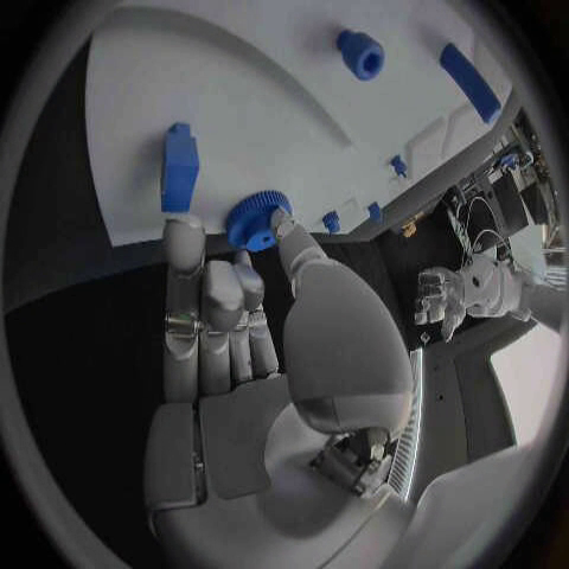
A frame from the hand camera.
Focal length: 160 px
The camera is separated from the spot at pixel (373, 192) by eight inches.
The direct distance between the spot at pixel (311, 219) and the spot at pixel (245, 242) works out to four inches.
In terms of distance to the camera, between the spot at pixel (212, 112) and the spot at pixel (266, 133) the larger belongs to the spot at pixel (266, 133).
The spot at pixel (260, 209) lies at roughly four inches from the camera.
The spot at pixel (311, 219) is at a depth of eight inches.
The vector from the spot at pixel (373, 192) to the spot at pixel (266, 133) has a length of eight inches.
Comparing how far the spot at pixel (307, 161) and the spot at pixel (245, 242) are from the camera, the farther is the spot at pixel (245, 242).
